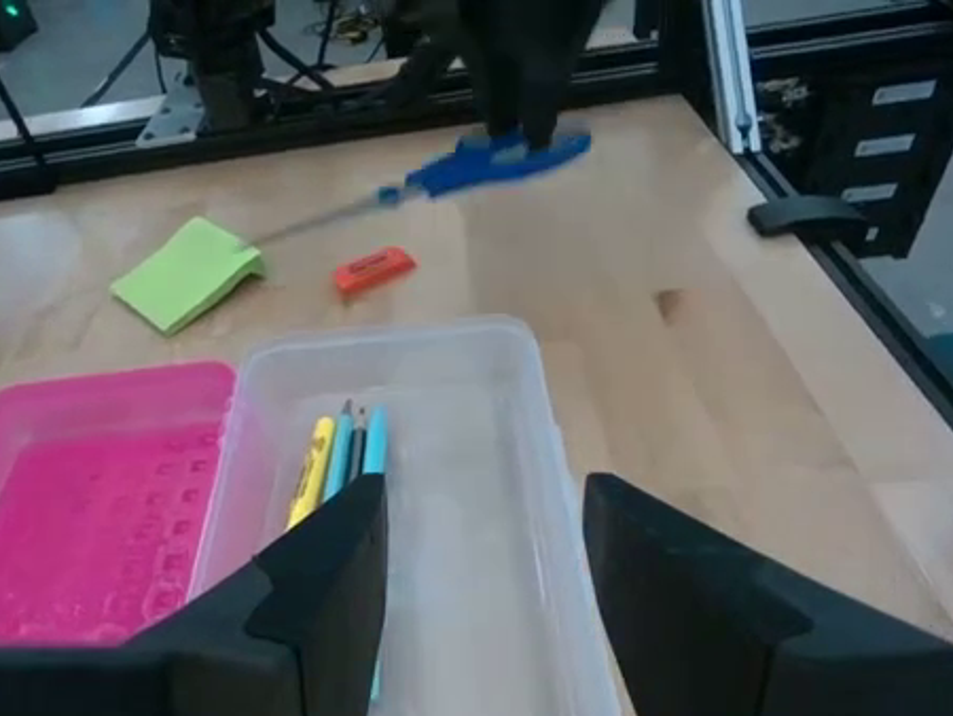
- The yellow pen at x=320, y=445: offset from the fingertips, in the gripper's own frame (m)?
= left 0.057 / down 0.072 / forward 0.178
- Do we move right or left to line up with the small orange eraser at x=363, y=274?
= left
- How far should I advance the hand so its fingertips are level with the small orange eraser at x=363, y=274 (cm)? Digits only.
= 30.7
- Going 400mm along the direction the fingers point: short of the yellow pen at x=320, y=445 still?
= no
